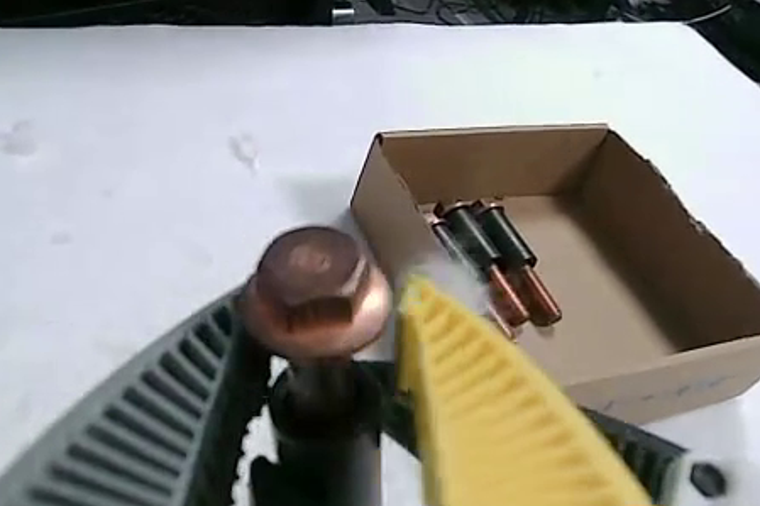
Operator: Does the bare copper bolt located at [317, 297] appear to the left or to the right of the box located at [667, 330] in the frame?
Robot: left
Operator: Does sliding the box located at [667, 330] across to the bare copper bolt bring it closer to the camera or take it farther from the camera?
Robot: closer
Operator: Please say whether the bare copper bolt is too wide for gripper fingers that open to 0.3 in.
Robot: yes
